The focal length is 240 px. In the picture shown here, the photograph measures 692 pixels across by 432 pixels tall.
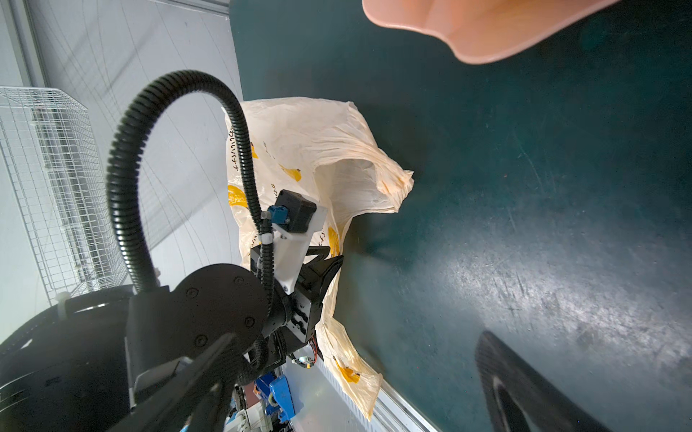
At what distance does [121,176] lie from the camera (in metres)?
0.104

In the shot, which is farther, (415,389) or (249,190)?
(415,389)

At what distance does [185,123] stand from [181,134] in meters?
0.030

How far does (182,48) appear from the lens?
0.623m

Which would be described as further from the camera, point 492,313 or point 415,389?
point 415,389

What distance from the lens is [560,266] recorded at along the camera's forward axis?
15.7 cm

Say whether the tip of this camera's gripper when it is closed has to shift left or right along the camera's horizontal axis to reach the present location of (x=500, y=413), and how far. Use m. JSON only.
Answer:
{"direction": "right", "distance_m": 0.049}

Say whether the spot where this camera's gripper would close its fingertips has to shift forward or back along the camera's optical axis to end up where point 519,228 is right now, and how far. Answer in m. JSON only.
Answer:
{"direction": "forward", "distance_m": 0.079}

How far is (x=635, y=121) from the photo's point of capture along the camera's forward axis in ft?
0.402

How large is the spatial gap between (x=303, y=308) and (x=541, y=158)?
236mm

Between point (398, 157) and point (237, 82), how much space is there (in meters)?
0.655

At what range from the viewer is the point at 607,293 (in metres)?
0.141

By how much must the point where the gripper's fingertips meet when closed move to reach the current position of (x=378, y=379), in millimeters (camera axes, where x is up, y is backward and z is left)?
(-172, -242, -34)

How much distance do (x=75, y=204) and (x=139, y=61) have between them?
1.109ft

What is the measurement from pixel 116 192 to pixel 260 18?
54.2cm

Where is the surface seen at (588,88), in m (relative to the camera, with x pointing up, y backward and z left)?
(0.062, -0.134, -0.130)

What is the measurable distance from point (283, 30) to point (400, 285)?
43.6cm

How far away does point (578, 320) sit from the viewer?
0.154m

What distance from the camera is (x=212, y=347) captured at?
0.265ft

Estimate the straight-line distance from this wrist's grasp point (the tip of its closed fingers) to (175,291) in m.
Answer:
0.114

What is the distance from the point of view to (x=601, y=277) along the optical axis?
14.2 centimetres

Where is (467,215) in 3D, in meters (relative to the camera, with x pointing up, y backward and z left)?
(-0.006, -0.203, -0.095)

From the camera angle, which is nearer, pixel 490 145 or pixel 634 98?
pixel 634 98

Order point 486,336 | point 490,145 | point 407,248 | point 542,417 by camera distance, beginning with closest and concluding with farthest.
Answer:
point 542,417, point 490,145, point 486,336, point 407,248

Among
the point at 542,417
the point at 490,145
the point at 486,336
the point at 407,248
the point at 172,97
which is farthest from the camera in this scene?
the point at 407,248

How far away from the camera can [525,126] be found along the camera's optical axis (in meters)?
0.161

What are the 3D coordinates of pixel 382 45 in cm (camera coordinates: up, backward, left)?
(15.7, -25.0, -2.8)
